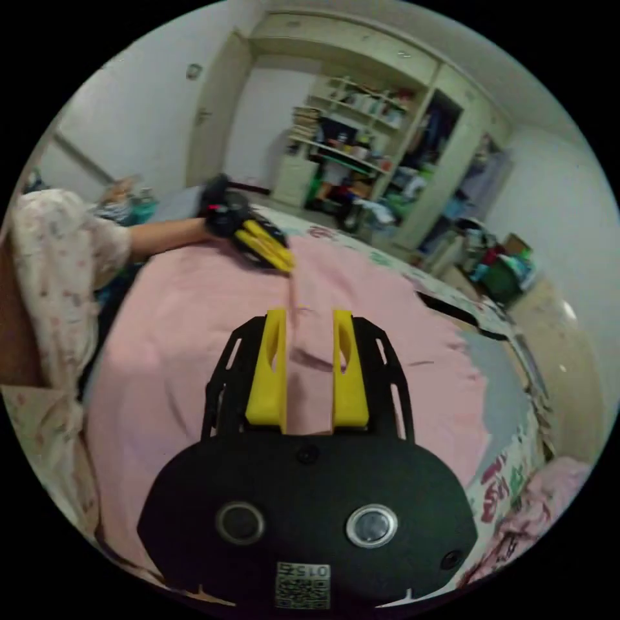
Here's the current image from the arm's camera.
At what distance from the camera does the spot at x=319, y=345 appear? Roughly is fine.
In camera coordinates, the spot at x=319, y=345 has a depth of 0.3 m.

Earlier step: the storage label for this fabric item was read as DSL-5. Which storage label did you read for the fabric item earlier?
The storage label was DSL-5.

Find the distance between the spot at x=246, y=270 and the camera. Roughly is fine.
The spot at x=246, y=270 appears at a camera distance of 0.4 m.

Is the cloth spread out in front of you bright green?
No, the cloth is pink.

Compute the norm of the vector from the point at x=181, y=336 to the spot at x=345, y=214. Roughly is fine.
The direct distance between the point at x=181, y=336 and the spot at x=345, y=214 works out to 2.8 m.

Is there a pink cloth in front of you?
Yes, a pink cloth is spread out in front of me.

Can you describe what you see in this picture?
A pink cloth is spread out on a bed in a bedroom, with my black and yellow gripper over it, another similar gripper at the end of a person's arm, and cluttered shelves in the background.

